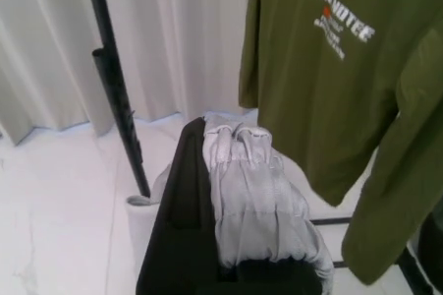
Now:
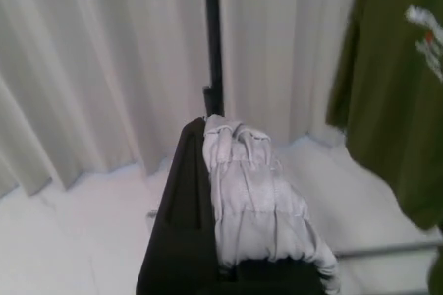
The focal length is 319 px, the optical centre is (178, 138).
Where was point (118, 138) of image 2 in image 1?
[68, 96]
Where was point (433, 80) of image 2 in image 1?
[334, 57]
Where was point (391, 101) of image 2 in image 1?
[303, 78]
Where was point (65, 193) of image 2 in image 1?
[15, 149]
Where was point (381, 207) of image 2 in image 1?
hidden
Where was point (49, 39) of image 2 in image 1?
out of view
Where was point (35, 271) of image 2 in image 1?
out of view
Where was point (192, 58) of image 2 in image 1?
[140, 17]
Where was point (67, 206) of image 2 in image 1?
[14, 162]
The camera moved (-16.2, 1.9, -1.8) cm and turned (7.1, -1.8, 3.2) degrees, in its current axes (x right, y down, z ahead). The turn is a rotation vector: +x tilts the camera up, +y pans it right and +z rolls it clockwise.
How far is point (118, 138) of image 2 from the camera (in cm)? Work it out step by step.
In image 1: (68, 96)
Lens distortion: small
With the camera's turn undone = (68, 96) rotated by (-7.1, 1.8, -3.2) degrees = (79, 142)
Shift in x = 79 − 118 = -39 px
Pixels from centre = 79 − 178 = -99 px
Depth = (focal length × move right − pixels from centre × move ahead) / shift = (319 × (-16.2) − (-99) × (-1.8)) / (-39) = (-5167.8 − 178.2) / (-39) = -5346 / (-39) = 137.1 cm
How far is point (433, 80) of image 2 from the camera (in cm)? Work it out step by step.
In image 1: (334, 57)
Lens distortion: too large to triangulate
Depth ≈ 49.7 cm
